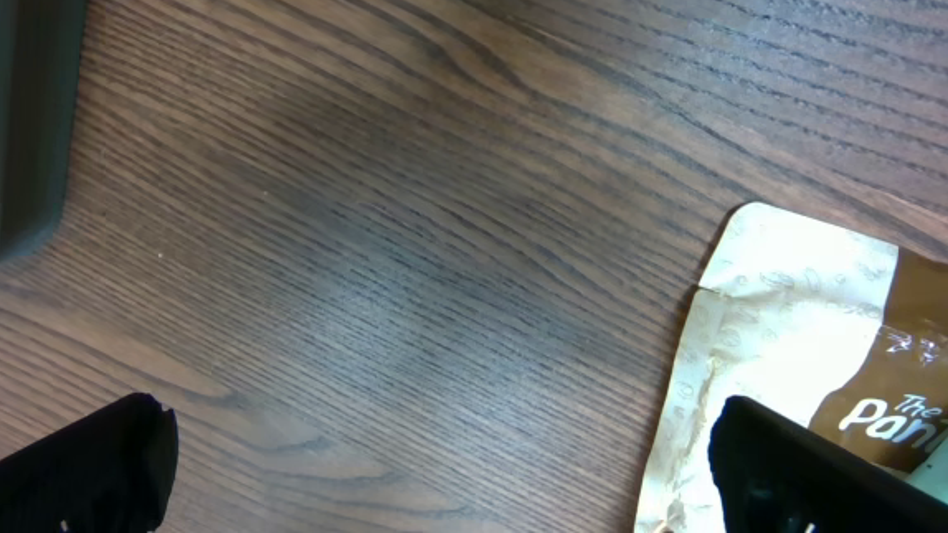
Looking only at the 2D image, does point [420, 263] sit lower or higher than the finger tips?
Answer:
Higher.
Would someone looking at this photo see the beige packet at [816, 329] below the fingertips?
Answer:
No.
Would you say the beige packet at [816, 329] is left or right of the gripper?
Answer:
Right.
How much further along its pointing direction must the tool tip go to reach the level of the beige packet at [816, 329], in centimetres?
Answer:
5.1 cm.
